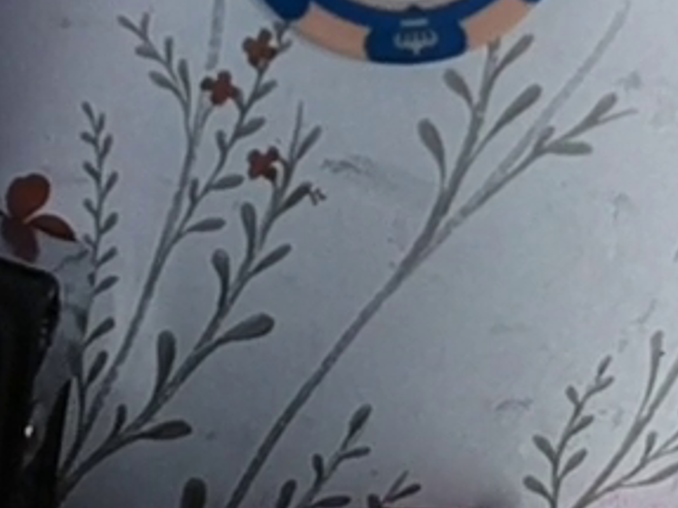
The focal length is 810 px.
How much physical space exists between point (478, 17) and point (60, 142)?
0.051 meters

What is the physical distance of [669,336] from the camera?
9.5 centimetres

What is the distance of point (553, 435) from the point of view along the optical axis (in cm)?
9.8

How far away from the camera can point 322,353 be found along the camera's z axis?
97 millimetres

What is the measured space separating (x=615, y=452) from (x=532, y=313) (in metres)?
0.023

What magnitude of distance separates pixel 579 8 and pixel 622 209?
25 mm

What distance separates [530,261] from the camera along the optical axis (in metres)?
0.094

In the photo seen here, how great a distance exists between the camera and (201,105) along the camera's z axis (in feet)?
0.299

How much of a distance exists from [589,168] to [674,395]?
3.2 cm

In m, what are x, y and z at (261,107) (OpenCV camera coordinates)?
(-0.009, -0.017, 0.091)

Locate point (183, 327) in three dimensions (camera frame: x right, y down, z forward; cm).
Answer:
(-1.9, 0.9, 9.6)

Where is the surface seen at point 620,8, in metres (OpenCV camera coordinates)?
(0.033, -0.029, 0.087)

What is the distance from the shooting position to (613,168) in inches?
3.58

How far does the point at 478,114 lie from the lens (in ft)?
0.296

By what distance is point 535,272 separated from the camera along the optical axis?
0.094 m

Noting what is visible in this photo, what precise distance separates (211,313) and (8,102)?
1.40 inches

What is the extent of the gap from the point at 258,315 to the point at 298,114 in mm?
24

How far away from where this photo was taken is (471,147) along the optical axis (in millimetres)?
91
